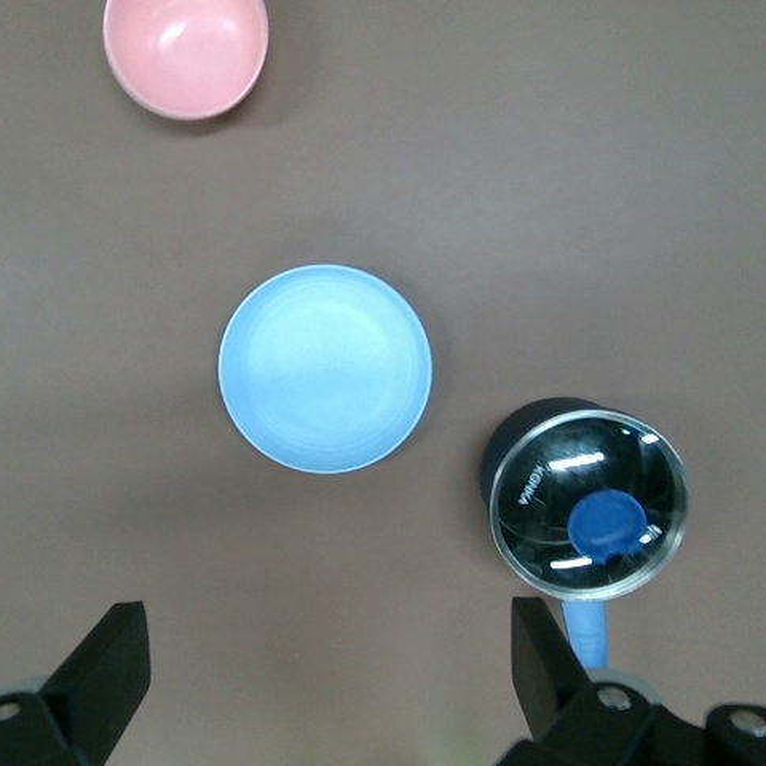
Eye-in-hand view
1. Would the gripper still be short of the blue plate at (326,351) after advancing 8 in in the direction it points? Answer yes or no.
yes
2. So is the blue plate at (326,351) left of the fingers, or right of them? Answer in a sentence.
To center on the blue plate at (326,351), the arm must translate left.
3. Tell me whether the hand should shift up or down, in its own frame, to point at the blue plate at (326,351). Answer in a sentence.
In the end effector's frame, pointing straight at the blue plate at (326,351) requires the gripper to move up.
